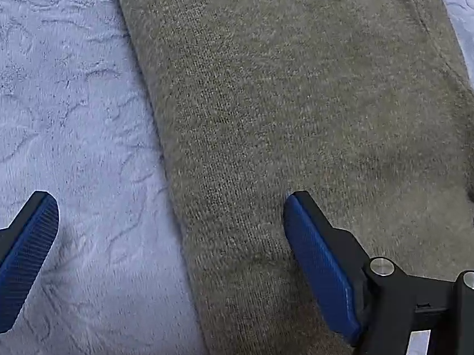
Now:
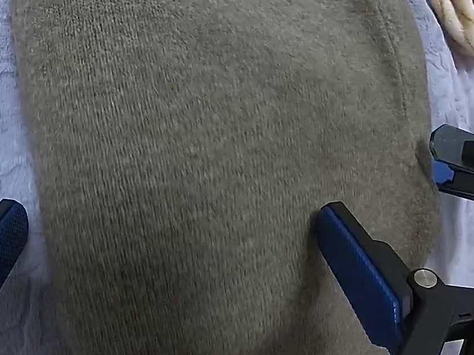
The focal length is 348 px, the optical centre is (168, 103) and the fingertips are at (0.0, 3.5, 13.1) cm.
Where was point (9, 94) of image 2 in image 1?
[119, 50]
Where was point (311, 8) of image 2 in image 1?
out of view
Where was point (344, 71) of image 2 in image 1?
out of view
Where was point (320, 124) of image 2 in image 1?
[347, 31]
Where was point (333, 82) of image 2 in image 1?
[352, 2]
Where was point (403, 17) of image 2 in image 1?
out of view
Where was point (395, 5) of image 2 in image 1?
out of view
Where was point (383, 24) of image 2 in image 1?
out of view
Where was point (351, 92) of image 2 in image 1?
[370, 10]
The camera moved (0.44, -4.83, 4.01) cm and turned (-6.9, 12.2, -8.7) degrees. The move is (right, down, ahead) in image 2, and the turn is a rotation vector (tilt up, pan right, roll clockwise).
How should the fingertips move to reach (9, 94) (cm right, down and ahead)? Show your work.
Match in image 1: (119, 50)
Lens distortion: significant, but it mostly cancels in the depth
Without the rotation = (119, 50) rotated by (6.9, -12.2, 8.7) degrees = (50, -11)
Disparity in y = -11 - 94 = -105 px
Pixels from centre = -11 - 103 = -114 px
Depth = (focal length · move down - pixels from centre · move ahead) / disparity = (348 · (-4.83) - (-114) · 4.01) / (-105) = (-1680.84 - (-457.14)) / (-105) = -1223.7 / (-105) = 11.7 cm
Right of the camera ≈ -5.7 cm
Down from the camera ≈ -0.3 cm
Offset = (right, down, depth) - fingertips = (-5.7, -0.3, 11.7) - (0.0, 3.5, 13.1) = (-5.7, -3.8, -1.4) cm
Between the fingers? no
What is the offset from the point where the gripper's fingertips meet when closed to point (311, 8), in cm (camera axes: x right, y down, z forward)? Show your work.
Match in image 1: out of view, so can't triangulate
Depth ≈ 12.9 cm
Right of the camera ≈ 5.8 cm
Down from the camera ≈ -3.9 cm
Offset = (right, down, depth) - fingertips = (5.8, -3.9, 12.9) - (0.0, 3.5, 13.1) = (5.8, -7.4, -0.2) cm
Between the fingers? no
